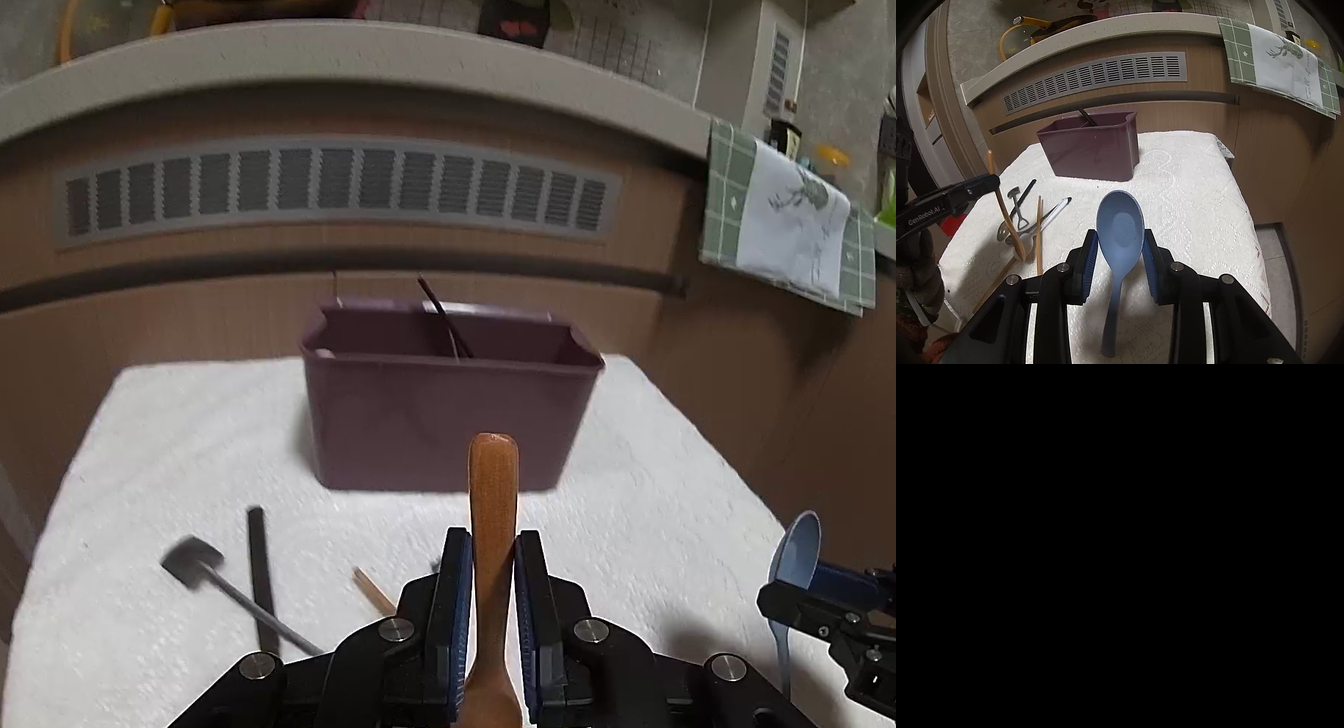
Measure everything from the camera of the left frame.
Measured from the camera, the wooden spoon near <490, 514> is 10 centimeters away.
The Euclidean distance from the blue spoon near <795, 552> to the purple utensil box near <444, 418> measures 21 centimeters.
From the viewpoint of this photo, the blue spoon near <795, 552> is 15 centimeters away.
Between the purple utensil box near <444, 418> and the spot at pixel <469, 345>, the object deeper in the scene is the spot at pixel <469, 345>.
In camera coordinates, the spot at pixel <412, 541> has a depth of 26 centimeters.
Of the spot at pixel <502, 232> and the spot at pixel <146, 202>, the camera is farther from the spot at pixel <502, 232>.
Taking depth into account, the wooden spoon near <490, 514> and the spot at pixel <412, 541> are 18 centimeters apart.
